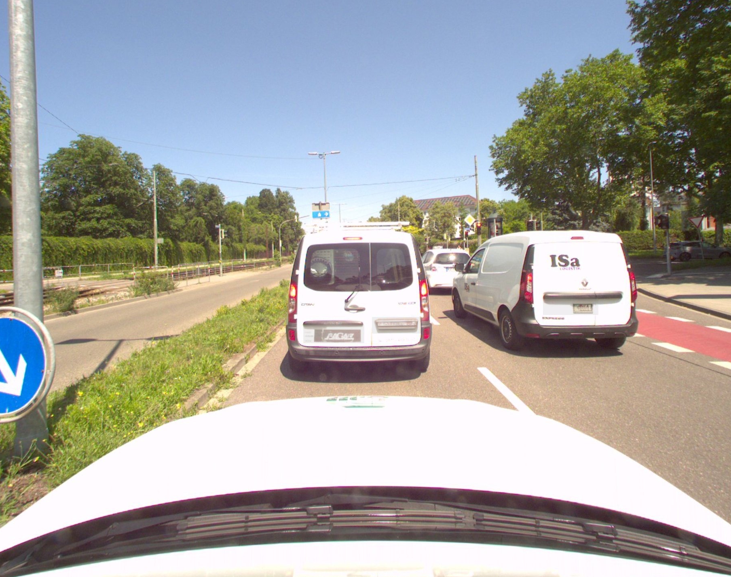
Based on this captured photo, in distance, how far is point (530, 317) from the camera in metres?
5.61

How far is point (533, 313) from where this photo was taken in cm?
558

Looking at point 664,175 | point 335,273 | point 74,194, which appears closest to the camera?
point 335,273

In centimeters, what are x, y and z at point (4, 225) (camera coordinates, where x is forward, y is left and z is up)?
(2378, 2300, 394)

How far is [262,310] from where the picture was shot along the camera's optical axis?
337 inches

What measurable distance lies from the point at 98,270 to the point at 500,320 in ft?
118

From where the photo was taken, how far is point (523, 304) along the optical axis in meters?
5.62

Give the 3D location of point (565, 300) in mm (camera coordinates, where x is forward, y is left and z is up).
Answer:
(5533, -2730, -148)

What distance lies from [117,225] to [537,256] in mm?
44807

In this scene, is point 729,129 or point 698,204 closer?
point 729,129

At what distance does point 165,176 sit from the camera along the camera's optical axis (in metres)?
41.7

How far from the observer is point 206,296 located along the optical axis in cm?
1426

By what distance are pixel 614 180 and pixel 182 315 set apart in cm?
4524

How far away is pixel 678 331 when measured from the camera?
23.7 ft

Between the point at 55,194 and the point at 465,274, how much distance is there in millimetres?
51033

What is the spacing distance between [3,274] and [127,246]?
13606 millimetres

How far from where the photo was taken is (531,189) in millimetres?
43871

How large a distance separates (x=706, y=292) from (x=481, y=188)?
29744mm

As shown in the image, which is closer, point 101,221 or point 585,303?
point 585,303

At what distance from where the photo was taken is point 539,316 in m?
5.57

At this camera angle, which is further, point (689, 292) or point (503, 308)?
point (689, 292)

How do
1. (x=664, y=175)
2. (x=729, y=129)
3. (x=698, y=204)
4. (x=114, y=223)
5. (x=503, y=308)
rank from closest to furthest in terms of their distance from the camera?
1. (x=503, y=308)
2. (x=729, y=129)
3. (x=698, y=204)
4. (x=664, y=175)
5. (x=114, y=223)

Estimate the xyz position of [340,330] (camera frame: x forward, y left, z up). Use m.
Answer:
(4.46, 0.29, -0.45)
